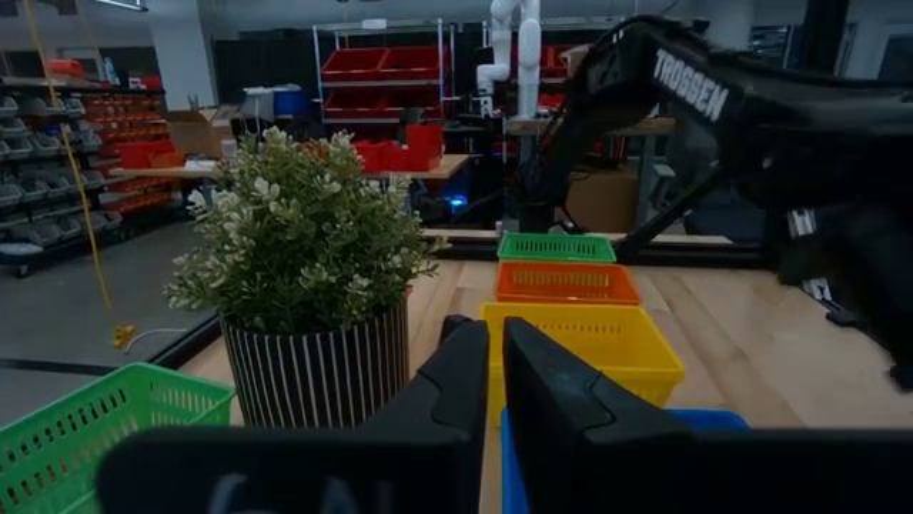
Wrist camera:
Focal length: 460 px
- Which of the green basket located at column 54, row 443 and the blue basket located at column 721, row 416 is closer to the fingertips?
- The blue basket.
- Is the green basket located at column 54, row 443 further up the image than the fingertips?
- No.
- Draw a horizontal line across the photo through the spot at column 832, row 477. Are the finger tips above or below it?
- Above.
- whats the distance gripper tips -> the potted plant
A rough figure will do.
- 8 inches.
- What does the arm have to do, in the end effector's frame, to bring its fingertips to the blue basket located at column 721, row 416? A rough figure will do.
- Right 6 inches; down 5 inches; forward 6 inches.
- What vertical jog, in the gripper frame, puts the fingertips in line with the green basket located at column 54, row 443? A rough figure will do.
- Down 7 inches.
